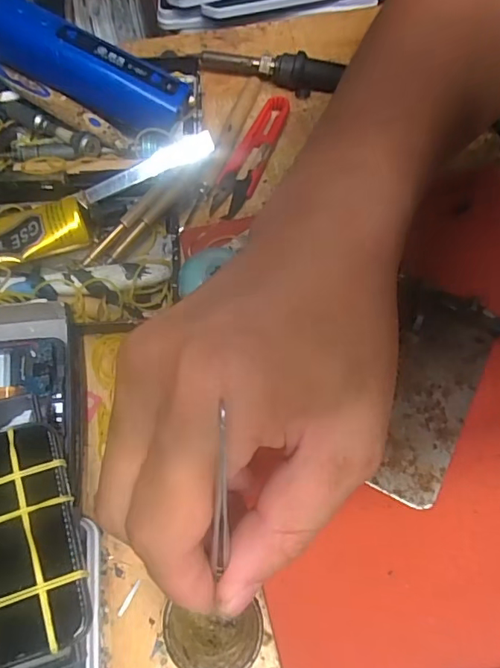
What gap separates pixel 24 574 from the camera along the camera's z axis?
0.151 metres

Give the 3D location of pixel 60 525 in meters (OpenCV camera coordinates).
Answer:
(-0.066, 0.066, 0.160)

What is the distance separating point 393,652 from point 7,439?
185 mm

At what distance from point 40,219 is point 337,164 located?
0.174 m

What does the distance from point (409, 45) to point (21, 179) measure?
0.224m

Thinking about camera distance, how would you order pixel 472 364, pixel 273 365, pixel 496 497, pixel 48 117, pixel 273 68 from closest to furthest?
pixel 273 365 → pixel 496 497 → pixel 472 364 → pixel 48 117 → pixel 273 68

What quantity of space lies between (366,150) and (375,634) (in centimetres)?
20.1

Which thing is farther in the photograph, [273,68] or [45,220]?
[273,68]

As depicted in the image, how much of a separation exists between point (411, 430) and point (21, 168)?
28.0 centimetres

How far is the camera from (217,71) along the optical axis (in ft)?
1.216

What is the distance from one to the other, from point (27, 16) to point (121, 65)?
62 millimetres

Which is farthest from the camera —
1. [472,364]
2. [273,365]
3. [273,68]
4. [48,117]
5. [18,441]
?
[273,68]

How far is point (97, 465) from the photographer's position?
247 millimetres

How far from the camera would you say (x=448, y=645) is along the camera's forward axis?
22.2 centimetres

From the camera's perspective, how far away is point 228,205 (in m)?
0.323

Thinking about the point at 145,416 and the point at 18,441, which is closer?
the point at 145,416

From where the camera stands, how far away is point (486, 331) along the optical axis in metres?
0.281

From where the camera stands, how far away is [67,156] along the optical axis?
0.311 metres

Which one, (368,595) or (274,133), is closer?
(368,595)

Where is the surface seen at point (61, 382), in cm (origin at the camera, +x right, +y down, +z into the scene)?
(-9.5, 2.4, 23.4)

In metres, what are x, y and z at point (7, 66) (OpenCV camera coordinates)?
(-0.161, -0.177, 0.309)

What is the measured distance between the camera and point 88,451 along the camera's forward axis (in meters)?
0.250

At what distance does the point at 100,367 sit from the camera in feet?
0.884
